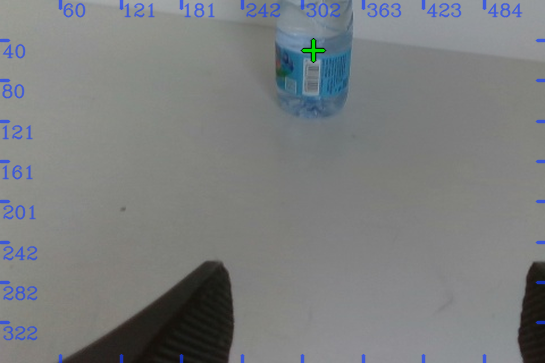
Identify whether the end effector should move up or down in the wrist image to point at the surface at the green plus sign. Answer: Up.
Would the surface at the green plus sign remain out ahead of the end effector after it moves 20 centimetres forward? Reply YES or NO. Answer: YES.
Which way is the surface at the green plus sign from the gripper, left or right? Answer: Left.
